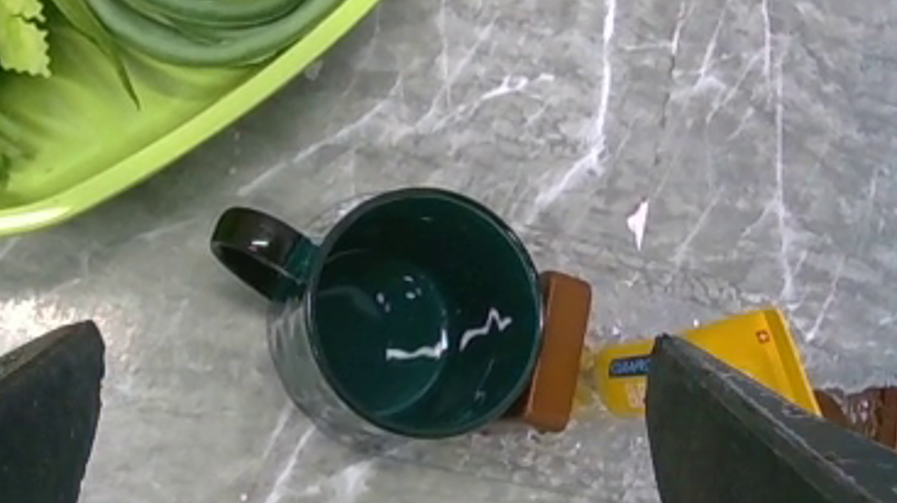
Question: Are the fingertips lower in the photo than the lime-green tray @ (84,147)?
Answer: Yes.

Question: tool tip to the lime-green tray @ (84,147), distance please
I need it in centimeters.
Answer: 27.7 cm.

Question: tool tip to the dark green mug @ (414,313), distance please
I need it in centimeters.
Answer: 26.7 cm.

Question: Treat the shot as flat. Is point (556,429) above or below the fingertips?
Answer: Below.

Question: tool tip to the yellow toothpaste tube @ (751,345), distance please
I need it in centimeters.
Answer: 19.0 cm.

